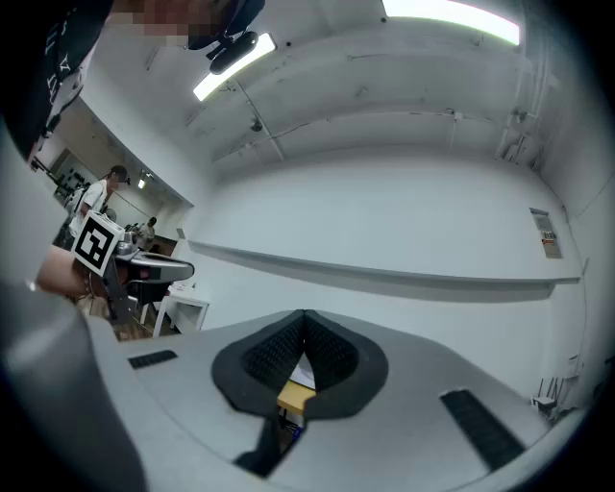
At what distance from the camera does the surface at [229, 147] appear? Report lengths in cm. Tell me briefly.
From the lens, the surface at [229, 147] is about 232.8 cm away.
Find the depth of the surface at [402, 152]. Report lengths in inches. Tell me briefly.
From where the picture was taken, the surface at [402, 152] is about 54.1 in away.
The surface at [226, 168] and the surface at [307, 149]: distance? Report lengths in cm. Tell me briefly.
Measured point to point, the surface at [226, 168] and the surface at [307, 149] are 193.5 cm apart.
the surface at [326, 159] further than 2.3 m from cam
No.
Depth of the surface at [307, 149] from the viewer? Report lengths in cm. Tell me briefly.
The distance between the lens and the surface at [307, 149] is 193.2 cm.
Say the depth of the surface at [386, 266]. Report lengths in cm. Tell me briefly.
Looking through the camera, the surface at [386, 266] is about 94.5 cm away.
